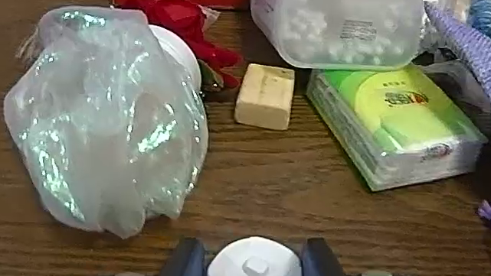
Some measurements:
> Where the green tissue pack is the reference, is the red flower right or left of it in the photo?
left
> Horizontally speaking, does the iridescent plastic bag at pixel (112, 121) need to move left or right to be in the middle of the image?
right
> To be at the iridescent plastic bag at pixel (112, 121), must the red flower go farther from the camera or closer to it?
closer
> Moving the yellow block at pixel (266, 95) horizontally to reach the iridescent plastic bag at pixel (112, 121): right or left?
left
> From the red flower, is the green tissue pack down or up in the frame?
down
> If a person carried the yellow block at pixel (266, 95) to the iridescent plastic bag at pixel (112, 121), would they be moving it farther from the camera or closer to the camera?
closer
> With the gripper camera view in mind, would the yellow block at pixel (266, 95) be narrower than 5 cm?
Yes
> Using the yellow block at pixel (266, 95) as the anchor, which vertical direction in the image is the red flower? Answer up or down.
up
